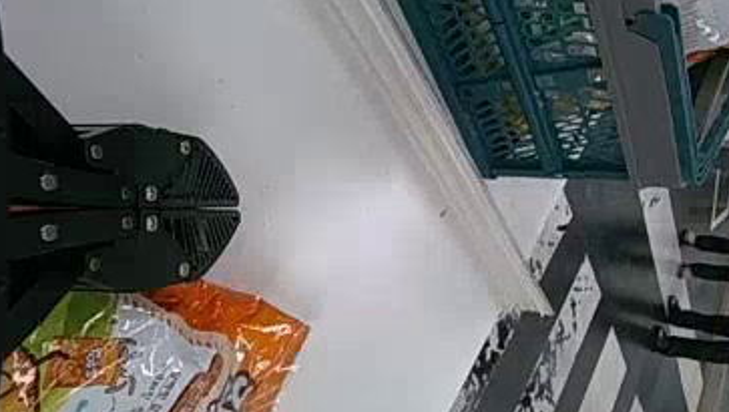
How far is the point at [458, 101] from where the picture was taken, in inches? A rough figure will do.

13 in.

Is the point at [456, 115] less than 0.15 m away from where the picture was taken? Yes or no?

No.

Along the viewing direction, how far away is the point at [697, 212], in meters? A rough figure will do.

4.21 m.

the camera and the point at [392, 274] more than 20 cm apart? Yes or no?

Yes.

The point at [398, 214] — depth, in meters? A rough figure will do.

0.32 m.

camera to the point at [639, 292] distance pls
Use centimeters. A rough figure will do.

315 cm.

